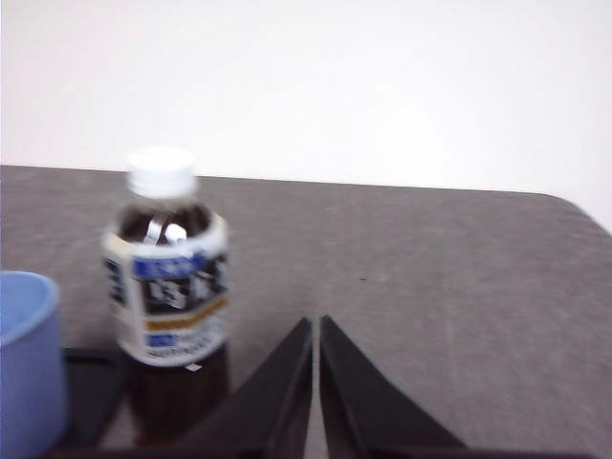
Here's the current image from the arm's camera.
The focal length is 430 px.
Prompt: Where in the image can you see the dark tea bottle? If something is missing from the image, reply "none".
Response: 171,288

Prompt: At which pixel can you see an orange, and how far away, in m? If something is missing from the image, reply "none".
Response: none

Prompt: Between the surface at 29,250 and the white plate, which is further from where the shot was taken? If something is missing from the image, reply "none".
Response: none

Prompt: I'd like to know which is nearer the camera: the surface at 310,48 or the surface at 594,426.
Response: the surface at 594,426

